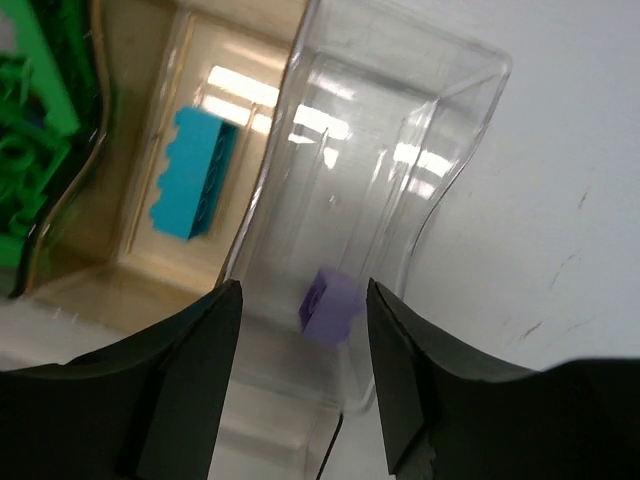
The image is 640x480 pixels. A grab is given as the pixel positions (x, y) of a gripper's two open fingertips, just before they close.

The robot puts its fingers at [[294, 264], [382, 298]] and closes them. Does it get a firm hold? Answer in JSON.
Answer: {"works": true}

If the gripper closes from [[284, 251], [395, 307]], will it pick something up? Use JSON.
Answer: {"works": true}

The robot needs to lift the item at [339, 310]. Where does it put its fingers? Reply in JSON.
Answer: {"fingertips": [[284, 295], [368, 281]]}

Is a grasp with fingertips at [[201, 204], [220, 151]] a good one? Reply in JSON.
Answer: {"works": false, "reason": "too_narrow"}

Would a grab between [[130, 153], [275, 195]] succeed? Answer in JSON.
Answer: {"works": false, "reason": "blocked"}

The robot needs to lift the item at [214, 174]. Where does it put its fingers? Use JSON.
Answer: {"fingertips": [[160, 159], [241, 188]]}

